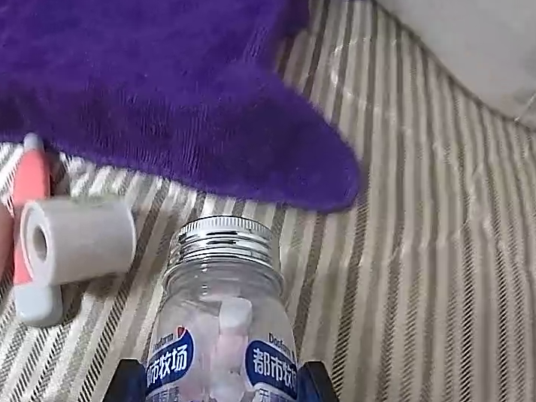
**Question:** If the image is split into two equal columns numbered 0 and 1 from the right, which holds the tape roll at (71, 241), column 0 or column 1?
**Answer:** column 1

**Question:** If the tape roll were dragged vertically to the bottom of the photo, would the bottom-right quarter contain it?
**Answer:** no

